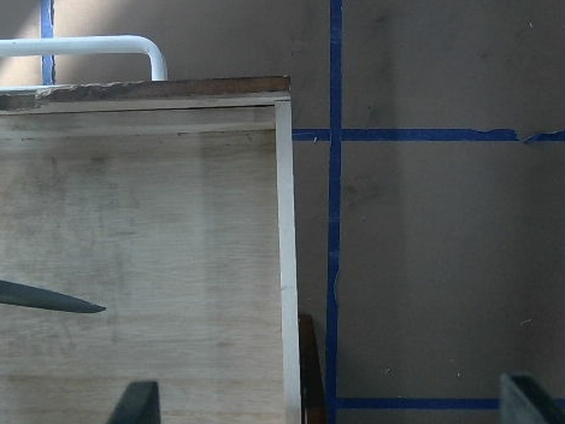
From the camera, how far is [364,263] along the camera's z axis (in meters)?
0.484

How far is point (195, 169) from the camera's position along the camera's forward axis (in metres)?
0.364

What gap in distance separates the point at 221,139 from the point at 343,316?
8.26 inches

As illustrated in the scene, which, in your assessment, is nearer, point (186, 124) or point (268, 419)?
point (186, 124)

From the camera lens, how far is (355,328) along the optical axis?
19.39 inches

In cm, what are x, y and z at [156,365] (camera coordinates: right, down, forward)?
(-8.2, 9.9, 36.7)

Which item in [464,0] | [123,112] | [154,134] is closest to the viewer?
[123,112]

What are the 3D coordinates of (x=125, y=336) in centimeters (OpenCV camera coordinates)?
(-10.1, 8.1, 36.7)

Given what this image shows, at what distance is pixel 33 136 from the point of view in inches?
14.16

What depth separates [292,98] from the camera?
1.523 ft

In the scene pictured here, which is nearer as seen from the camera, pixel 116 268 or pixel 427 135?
pixel 116 268

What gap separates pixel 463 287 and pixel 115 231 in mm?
295

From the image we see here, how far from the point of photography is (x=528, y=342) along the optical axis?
1.615 feet

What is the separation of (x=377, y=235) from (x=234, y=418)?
19.5cm

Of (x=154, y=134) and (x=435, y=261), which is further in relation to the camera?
(x=435, y=261)

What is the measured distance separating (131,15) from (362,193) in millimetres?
243

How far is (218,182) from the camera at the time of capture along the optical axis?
0.364 metres

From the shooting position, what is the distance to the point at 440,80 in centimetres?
46.0

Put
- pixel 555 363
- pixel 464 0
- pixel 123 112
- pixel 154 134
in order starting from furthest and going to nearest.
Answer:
pixel 555 363, pixel 464 0, pixel 154 134, pixel 123 112

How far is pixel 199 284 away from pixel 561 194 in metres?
0.316

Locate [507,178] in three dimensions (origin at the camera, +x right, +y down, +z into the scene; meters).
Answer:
(0.190, -0.028, 0.472)

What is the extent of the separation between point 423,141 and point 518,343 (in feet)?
0.644

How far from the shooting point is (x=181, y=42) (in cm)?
45.9
